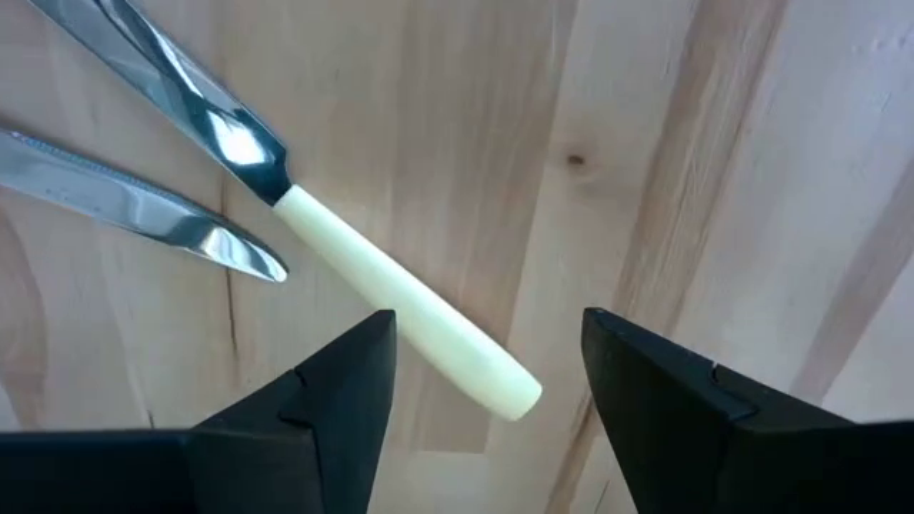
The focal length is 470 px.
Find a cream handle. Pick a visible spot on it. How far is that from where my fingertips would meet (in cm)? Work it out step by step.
Where the fingertips would meet: at (500, 334), depth ≈ 10.9 cm
Cream handle: at (449, 340), depth ≈ 15.0 cm
Forward = object depth − fingertip depth = 15.0 − 10.9 = 4.1 cm
Right of the fingertips ≈ -1.2 cm
Down from the fingertips ≈ 0.9 cm
Total distance = √(forward² + right² + down²) = √(4.1² + (-1.2)² + 0.9²) = 4.4 cm
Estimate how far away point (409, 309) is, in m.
0.14
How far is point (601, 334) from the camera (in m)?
0.10
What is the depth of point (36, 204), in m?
0.14
